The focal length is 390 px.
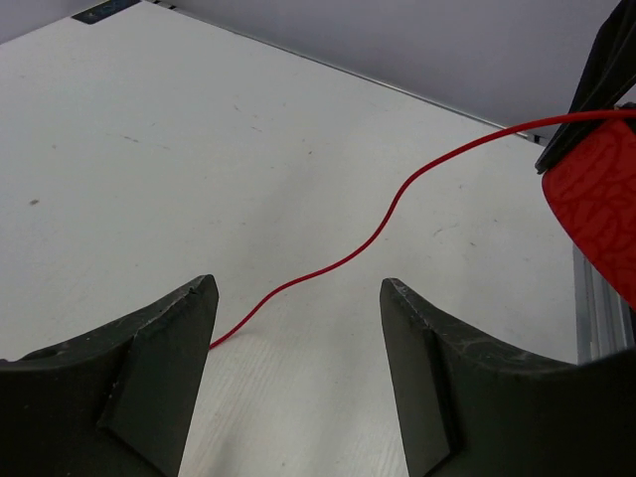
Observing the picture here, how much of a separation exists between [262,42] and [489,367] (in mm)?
624

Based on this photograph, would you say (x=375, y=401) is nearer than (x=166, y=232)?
Yes

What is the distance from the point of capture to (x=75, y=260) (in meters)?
0.310

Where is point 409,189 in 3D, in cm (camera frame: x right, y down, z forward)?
(10.8, -5.8, 42.5)

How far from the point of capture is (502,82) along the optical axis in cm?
55.7

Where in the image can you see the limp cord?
(328, 268)

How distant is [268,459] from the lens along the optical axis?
0.247 meters

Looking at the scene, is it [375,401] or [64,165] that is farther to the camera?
[64,165]

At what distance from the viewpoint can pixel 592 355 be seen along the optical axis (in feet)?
1.096

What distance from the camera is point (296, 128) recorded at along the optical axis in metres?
0.458

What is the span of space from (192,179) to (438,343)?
0.342 metres

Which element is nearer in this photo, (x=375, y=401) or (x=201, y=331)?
(x=201, y=331)

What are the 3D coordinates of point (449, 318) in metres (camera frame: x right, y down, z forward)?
(0.036, 0.020, 0.100)

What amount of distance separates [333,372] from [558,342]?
0.669 feet

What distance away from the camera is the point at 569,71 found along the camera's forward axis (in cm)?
51.4

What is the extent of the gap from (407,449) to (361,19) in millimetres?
598

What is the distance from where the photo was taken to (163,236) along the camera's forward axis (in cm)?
33.8

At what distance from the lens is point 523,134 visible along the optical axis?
55.1 cm
